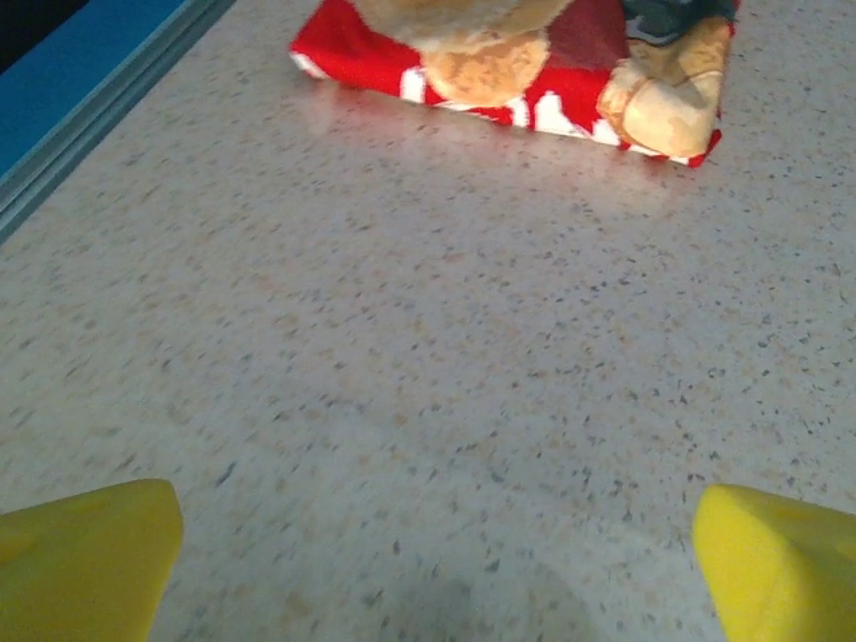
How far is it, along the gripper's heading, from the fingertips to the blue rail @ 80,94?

22.1 centimeters.

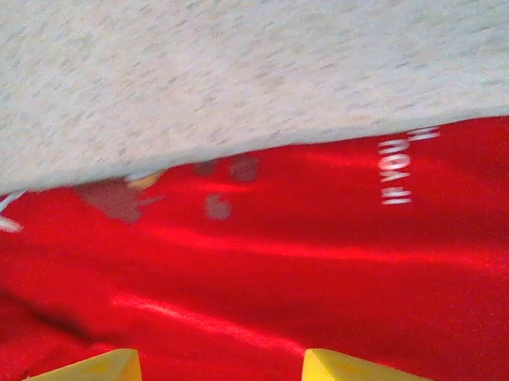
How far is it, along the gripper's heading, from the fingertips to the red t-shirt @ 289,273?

11.3 centimeters.

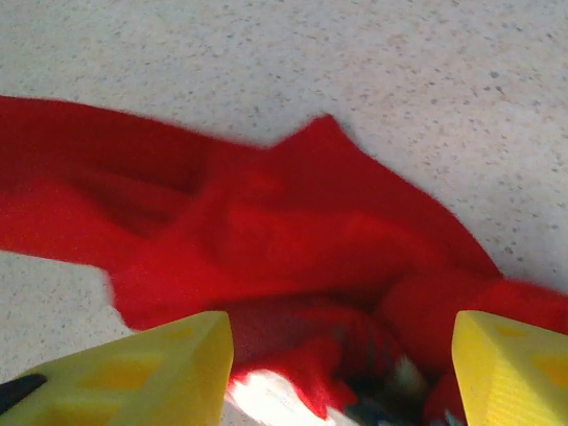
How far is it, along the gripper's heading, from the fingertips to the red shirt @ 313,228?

14.3 centimeters.

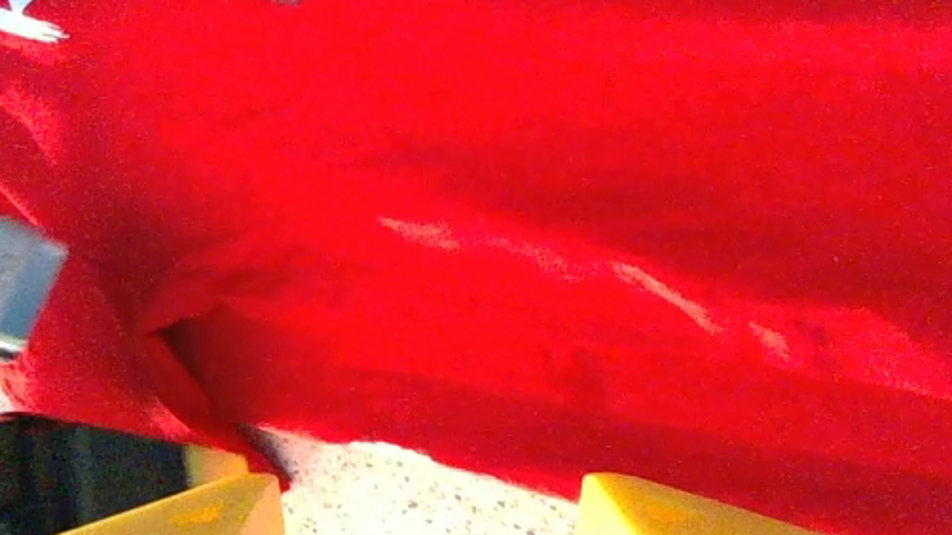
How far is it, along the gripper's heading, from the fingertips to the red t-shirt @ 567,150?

11.9 centimeters.

